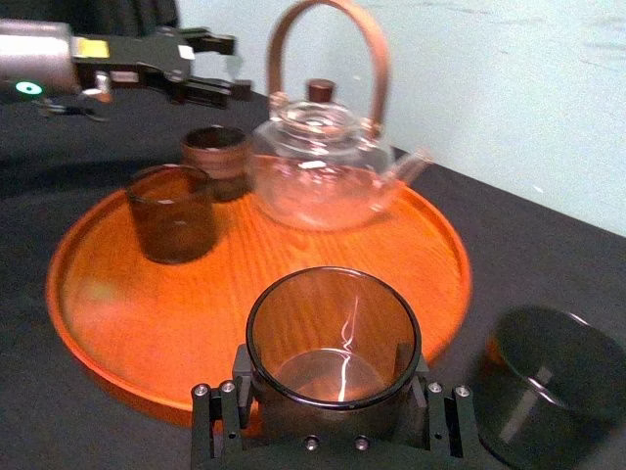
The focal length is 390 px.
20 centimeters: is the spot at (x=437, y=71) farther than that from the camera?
Yes.
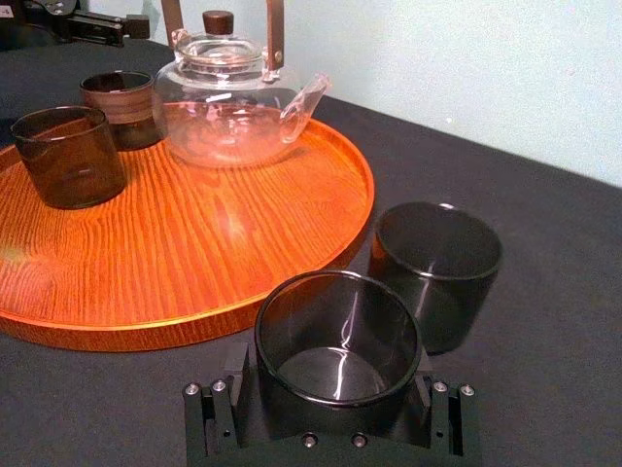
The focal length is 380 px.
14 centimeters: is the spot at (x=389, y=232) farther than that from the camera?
Yes.
